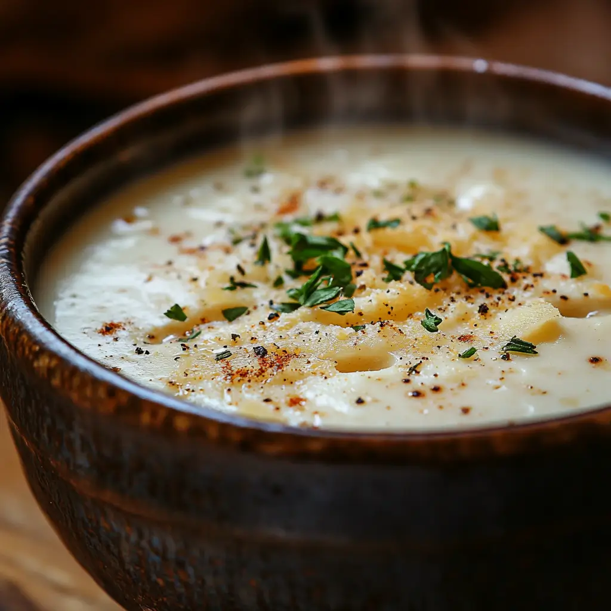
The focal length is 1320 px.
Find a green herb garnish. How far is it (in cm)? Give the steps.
Location: (478, 273)
Edges: (451, 260), (506, 286)
Size in the image = √((506 - 451)² + (286 - 260)²) = 61 px
Actual size ≈ 1.1 cm
Distance from the camera = focal length × actual size / size in the image = 1320 × 1.1 / 61 = 23.8 cm
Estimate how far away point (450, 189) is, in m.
0.293
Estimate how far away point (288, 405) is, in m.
0.214
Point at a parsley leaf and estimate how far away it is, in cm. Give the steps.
Location: (314, 247)
Edges: (290, 247), (345, 247)
Size in the image = 345 - 290 = 55 px
Actual size ≈ 1.1 cm
Distance from the camera = focal length × actual size / size in the image = 1320 × 1.1 / 55 = 26.4 cm
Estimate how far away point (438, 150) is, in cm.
31.4
